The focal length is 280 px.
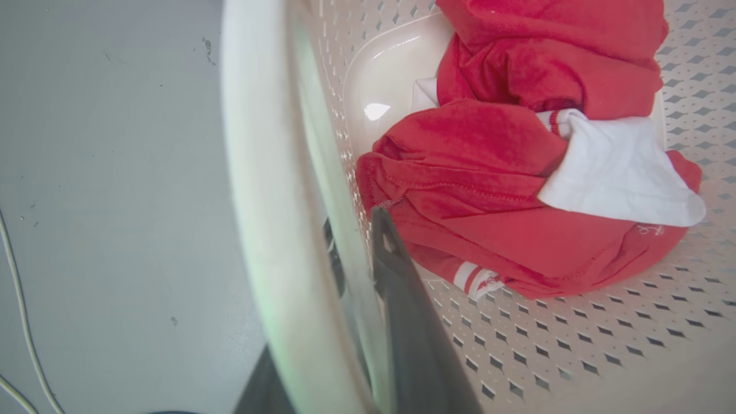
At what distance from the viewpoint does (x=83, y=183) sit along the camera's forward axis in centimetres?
40.2

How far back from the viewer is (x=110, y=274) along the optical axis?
0.415 meters

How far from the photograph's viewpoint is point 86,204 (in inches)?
16.03

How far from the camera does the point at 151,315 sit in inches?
16.56

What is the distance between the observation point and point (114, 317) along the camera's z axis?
0.418 metres
